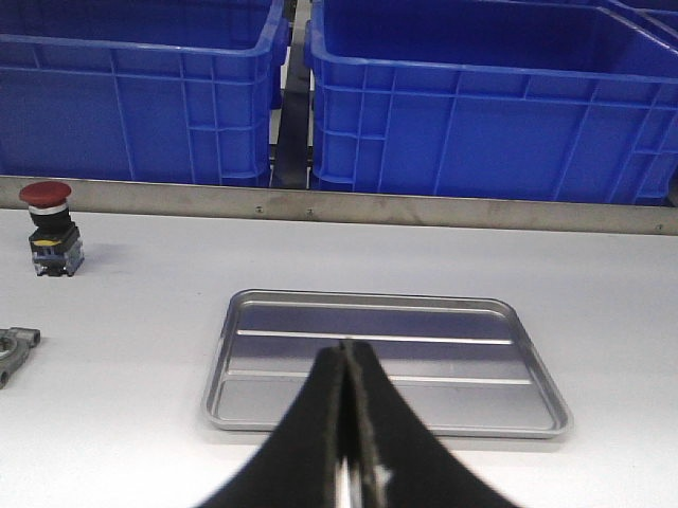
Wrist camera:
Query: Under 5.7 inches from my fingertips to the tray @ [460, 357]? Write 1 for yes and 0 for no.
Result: 0
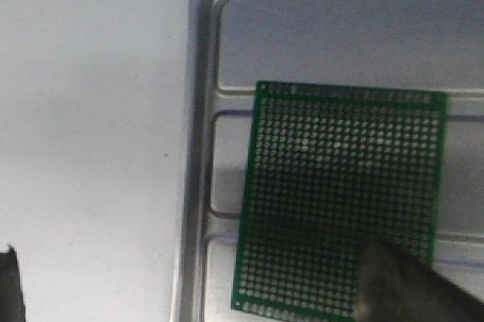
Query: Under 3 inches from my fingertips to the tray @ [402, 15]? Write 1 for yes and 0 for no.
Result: 0
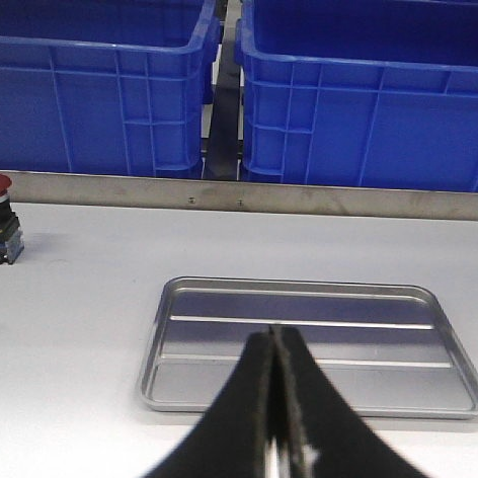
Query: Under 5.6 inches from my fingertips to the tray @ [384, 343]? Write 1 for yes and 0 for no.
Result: 0
